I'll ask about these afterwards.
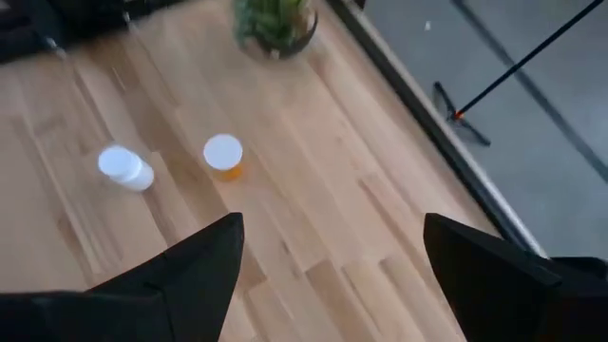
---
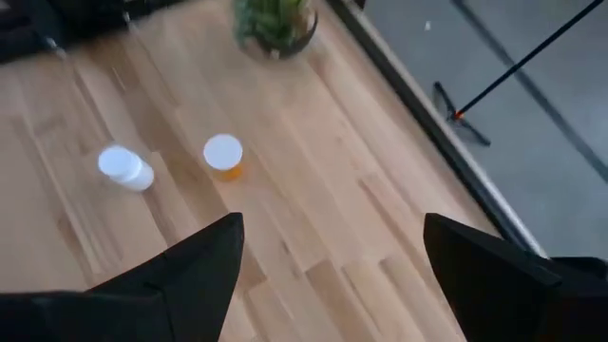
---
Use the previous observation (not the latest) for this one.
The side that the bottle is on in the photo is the left.
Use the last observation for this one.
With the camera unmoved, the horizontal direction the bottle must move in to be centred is right.
